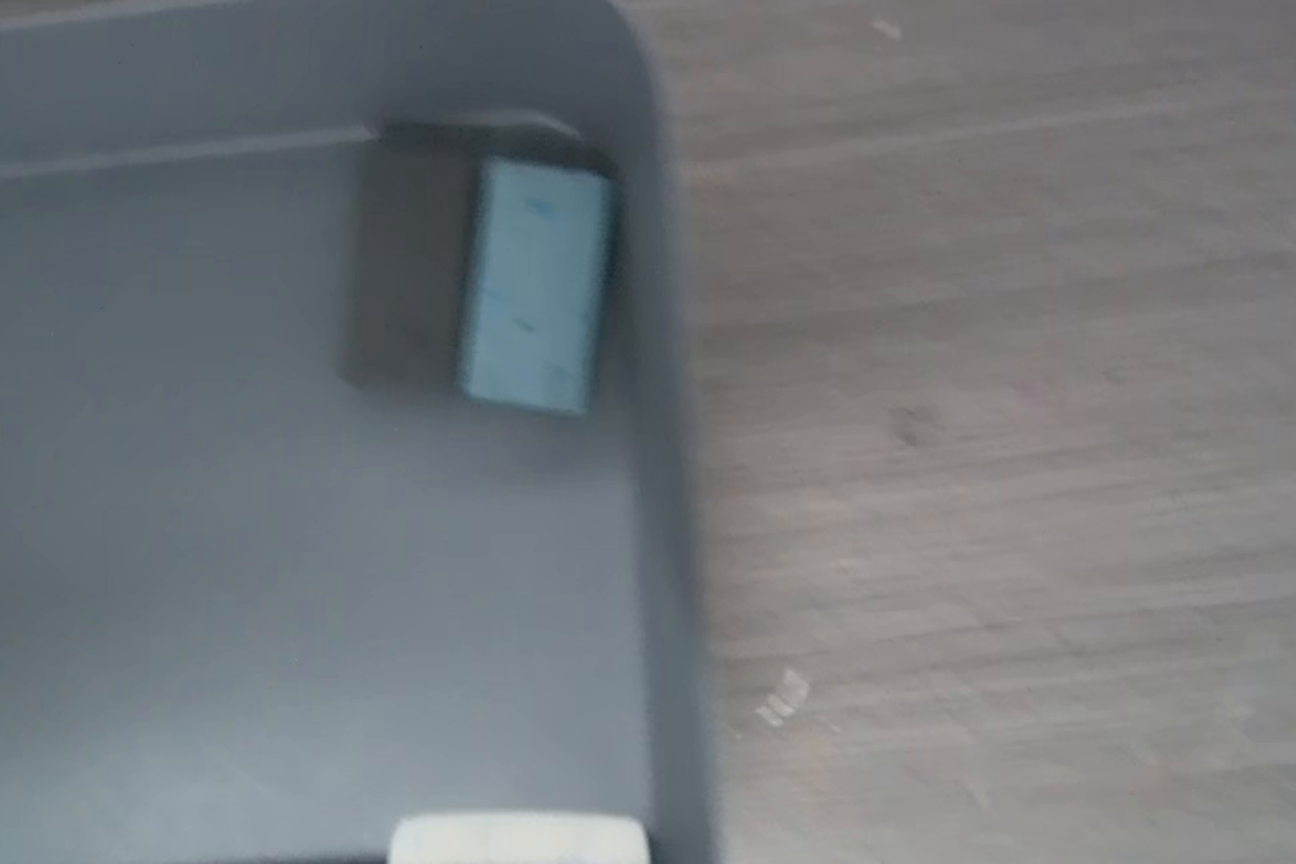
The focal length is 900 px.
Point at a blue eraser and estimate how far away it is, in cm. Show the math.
Location: (537, 286)
Edge pixels: (470, 278), (602, 294)
Size in pixels = √((602 - 470)² + (294 - 278)²) = 133 px
Physical size ≈ 2.7 cm
Distance from the camera = focal length · physical size / size in pixels = 900 · 2.7 / 133 = 18.3 cm
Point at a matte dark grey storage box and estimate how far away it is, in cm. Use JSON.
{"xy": [670, 558], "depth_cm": 18.3}
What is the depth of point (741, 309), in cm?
18.9
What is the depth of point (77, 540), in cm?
19.8
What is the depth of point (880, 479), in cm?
18.8
